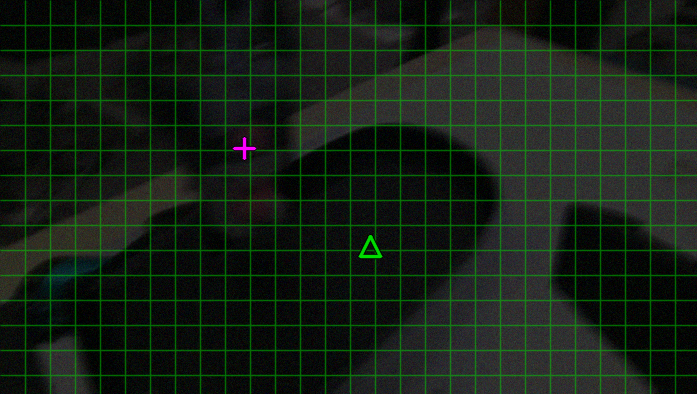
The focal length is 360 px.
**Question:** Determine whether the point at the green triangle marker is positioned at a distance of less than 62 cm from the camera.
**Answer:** Yes.

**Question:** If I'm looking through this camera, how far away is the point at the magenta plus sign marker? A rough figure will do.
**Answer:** 19 cm.

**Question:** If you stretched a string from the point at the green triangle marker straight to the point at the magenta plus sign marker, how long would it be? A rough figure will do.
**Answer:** 13 cm.

